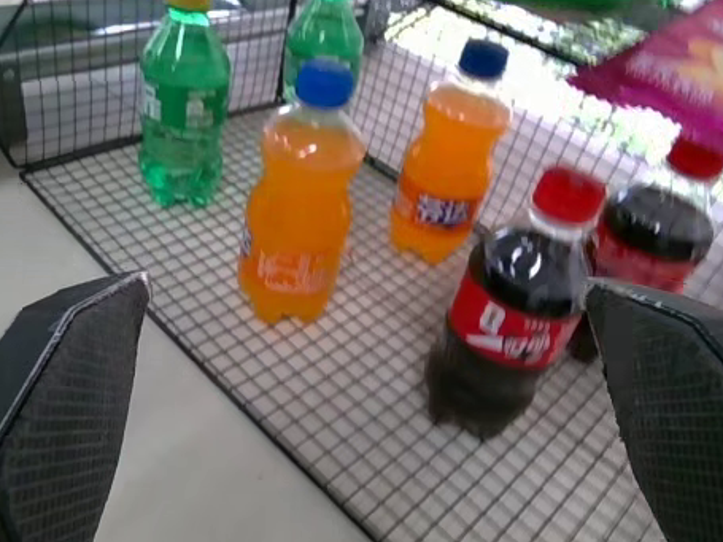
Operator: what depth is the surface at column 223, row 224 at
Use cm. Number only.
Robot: 46
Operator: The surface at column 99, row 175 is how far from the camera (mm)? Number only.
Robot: 469
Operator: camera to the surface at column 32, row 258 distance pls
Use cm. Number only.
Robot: 39
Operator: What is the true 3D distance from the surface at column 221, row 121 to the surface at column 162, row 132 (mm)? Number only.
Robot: 42
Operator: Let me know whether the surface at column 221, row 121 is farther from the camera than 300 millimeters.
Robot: Yes
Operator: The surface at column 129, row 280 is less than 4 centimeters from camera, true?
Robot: No
